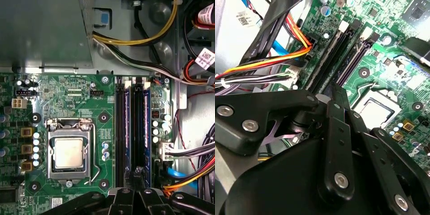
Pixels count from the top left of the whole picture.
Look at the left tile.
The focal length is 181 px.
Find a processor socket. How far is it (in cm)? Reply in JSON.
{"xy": [69, 152], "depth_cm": 19.4}
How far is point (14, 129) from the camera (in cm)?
19.4
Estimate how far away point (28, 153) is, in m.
0.190
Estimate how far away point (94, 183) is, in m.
0.202
